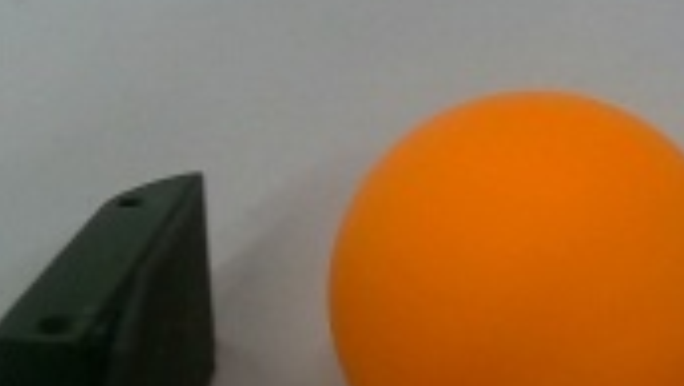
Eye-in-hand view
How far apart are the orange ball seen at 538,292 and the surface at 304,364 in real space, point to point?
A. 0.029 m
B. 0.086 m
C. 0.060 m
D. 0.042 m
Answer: D
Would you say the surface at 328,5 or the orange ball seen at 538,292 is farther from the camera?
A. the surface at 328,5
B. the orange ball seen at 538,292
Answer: A
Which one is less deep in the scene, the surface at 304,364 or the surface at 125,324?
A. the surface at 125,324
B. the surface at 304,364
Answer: A
